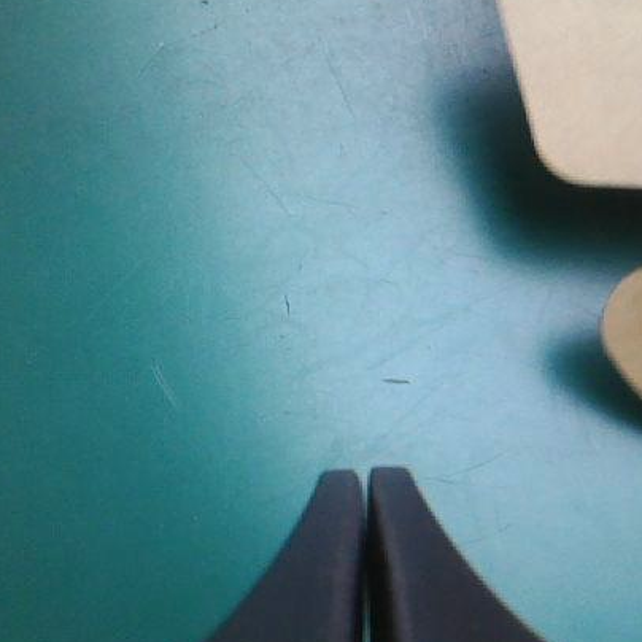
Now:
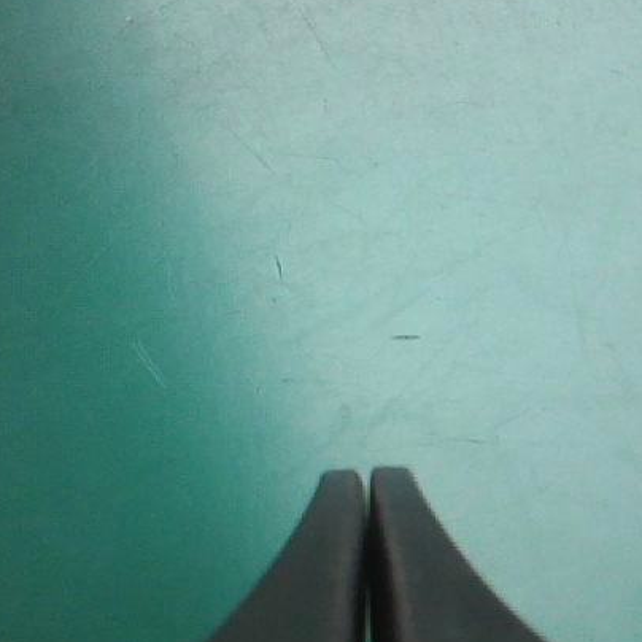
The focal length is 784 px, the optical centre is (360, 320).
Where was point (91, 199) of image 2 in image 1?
[117, 224]
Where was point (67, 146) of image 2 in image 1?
[97, 170]
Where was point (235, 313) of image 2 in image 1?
[245, 346]
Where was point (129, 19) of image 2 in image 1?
[161, 45]
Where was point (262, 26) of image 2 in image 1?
[288, 65]
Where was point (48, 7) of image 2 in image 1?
[83, 24]
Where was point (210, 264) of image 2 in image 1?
[225, 297]
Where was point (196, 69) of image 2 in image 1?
[222, 102]
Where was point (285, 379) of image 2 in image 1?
[286, 411]
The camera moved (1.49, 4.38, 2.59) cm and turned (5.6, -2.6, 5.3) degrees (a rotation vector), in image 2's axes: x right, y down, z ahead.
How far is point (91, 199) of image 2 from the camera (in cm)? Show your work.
Same point in image 1: (117, 224)
Lens distortion: small
Without the rotation = (117, 224) rotated by (-5.6, 2.6, -5.3) degrees = (153, 322)
Shift in y = 322 - 199 = 123 px
Pixels from centre = 322 - 320 = 2 px
Depth = (focal length * move down - pixels from centre * move ahead) / shift = (784 * 4.38 - 2 * 2.59) / 123 = (3433.92 - 5.18) / 123 = 3428.74 / 123 = 27.9 cm
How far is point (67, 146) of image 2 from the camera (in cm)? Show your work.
Same point in image 1: (97, 170)
Lens distortion: small
Without the rotation = (97, 170) rotated by (-5.6, 2.6, -5.3) degrees = (130, 272)
Shift in y = 272 - 146 = 126 px
Pixels from centre = 272 - 320 = -48 px
Depth = (focal length * move down - pixels from centre * move ahead) / shift = (784 * 4.38 - (-48) * 2.59) / 126 = (3433.92 - (-124.32)) / 126 = 3558.24 / 126 = 28.2 cm
